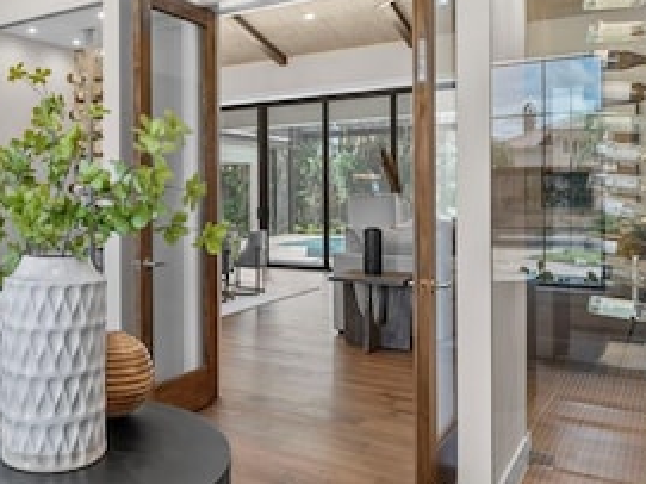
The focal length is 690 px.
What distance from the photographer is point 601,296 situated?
321cm

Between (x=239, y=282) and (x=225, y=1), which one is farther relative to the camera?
(x=239, y=282)

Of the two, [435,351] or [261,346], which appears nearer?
[435,351]

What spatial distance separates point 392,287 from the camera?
591 cm

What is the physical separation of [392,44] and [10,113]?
234 inches

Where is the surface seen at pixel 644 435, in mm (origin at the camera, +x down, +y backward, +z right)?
(783, -3230, 1256)

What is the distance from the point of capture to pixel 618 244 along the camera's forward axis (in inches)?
124

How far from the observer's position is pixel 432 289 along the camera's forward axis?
2853 mm

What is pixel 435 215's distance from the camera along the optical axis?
289 centimetres

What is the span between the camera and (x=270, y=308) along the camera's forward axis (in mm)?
7880

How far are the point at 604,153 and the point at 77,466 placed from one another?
8.68 feet

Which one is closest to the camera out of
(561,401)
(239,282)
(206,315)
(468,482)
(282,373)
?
(468,482)

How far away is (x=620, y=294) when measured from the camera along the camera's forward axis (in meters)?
3.17

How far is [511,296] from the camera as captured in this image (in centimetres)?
313

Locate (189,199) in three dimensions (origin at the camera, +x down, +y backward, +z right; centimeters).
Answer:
(-7, -107, -21)

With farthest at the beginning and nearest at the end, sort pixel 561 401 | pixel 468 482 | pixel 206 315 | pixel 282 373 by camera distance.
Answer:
pixel 282 373 → pixel 206 315 → pixel 561 401 → pixel 468 482

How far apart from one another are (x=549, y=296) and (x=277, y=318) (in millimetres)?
4269

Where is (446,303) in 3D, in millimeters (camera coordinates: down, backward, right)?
(260, -3149, 489)

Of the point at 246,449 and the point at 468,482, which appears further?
the point at 246,449

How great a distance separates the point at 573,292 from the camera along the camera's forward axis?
3255mm

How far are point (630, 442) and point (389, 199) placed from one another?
147 inches

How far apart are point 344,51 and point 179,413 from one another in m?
8.53

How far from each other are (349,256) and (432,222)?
137 inches
